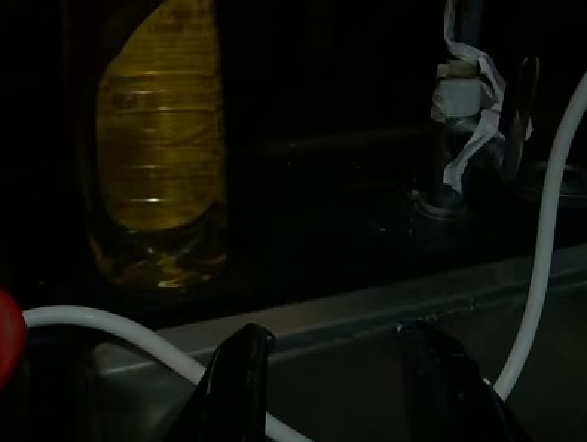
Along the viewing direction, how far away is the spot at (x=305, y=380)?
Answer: 37.5 cm
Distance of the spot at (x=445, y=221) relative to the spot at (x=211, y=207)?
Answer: 18.0 cm
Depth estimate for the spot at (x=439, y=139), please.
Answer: 42.8 cm
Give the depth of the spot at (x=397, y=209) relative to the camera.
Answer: 46.4 cm
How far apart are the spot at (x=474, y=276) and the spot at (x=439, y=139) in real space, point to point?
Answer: 9.8 cm
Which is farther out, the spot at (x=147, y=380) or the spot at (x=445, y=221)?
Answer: the spot at (x=445, y=221)
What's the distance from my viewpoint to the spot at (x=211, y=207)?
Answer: 37.2 cm
